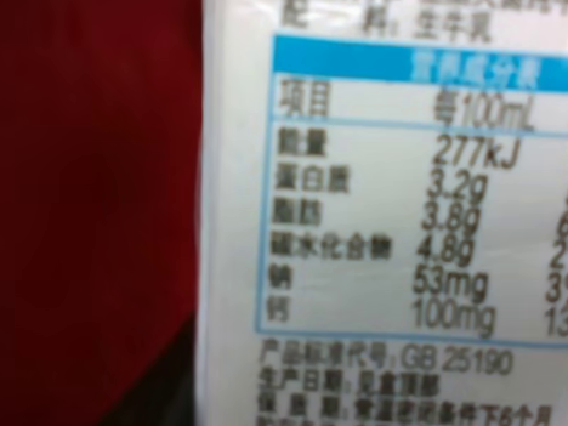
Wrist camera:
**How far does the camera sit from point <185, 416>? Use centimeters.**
8.2 centimeters.

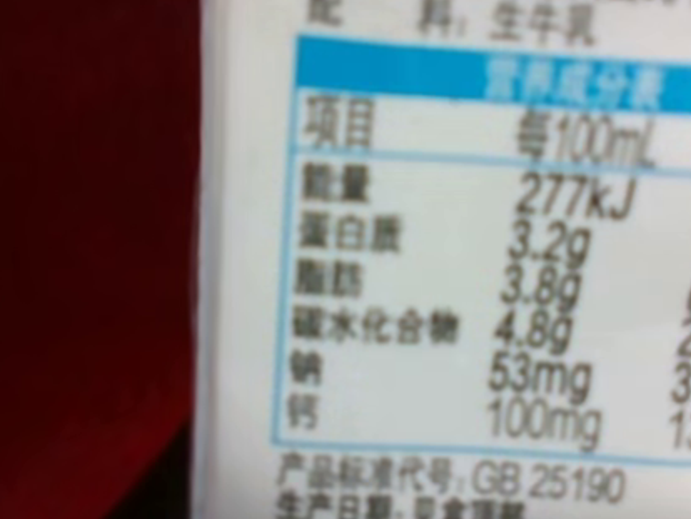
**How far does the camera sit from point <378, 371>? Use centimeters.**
6.9 centimeters.

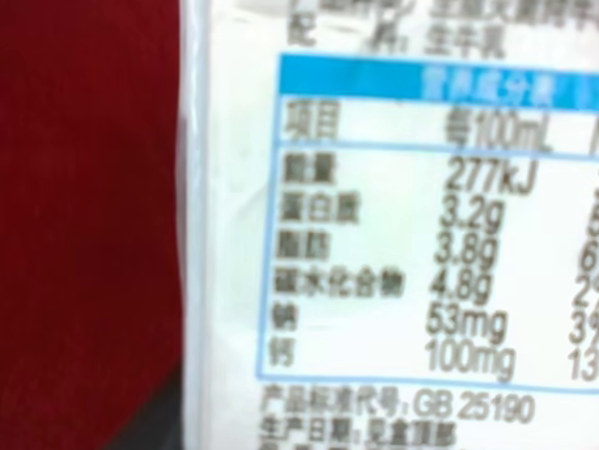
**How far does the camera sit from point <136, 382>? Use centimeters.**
37.2 centimeters.

